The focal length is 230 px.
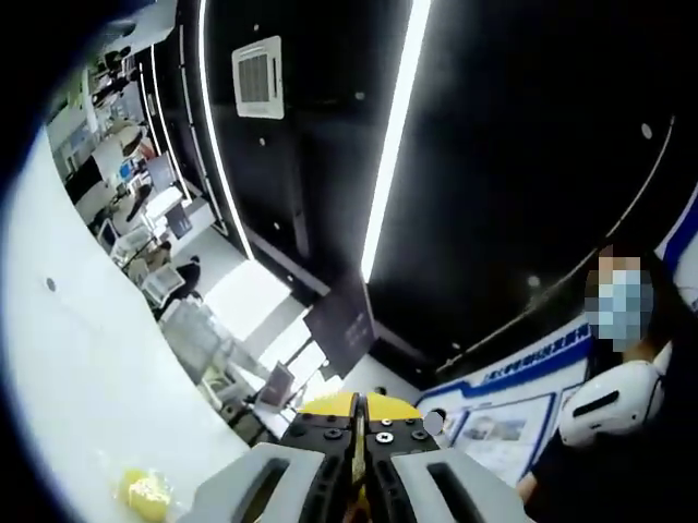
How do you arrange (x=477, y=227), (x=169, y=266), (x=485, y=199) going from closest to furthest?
(x=485, y=199) → (x=477, y=227) → (x=169, y=266)

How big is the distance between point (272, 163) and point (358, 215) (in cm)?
143.4

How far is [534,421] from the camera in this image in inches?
42.48

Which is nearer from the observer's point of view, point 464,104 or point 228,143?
point 464,104

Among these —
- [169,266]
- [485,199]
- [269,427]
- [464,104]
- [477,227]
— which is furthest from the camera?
[169,266]

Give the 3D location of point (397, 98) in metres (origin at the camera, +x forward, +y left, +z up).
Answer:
(1.105, -0.236, 1.204)

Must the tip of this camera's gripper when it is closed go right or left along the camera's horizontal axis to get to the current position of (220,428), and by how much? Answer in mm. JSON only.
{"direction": "left", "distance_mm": 461}

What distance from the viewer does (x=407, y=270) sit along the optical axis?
2751 millimetres

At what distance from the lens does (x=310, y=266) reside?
4.104 m

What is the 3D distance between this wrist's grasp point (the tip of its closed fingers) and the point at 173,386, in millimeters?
753

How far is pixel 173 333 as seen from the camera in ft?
3.593

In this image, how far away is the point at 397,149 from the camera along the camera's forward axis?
56.18 inches

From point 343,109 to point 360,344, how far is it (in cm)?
194.1

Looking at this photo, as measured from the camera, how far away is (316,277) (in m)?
4.286

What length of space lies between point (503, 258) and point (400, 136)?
139.7 cm

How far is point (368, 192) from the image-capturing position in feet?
7.383

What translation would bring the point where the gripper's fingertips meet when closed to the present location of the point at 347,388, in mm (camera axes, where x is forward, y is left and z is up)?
(4216, 267, -2015)

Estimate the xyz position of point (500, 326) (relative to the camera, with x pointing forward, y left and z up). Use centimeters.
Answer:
(239.1, -167.5, -48.5)

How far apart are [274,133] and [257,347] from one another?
403.2 centimetres

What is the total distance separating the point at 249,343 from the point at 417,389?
3.730 m

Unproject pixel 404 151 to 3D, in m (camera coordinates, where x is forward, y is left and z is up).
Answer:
(1.717, -0.371, 1.149)

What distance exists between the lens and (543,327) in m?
1.758

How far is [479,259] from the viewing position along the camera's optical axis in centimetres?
202.7

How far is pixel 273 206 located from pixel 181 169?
4492mm

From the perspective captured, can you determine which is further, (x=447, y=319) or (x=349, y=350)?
(x=447, y=319)

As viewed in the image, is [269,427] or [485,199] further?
[485,199]

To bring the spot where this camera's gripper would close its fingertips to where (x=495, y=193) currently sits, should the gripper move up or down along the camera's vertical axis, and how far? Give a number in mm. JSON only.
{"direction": "up", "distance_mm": 782}
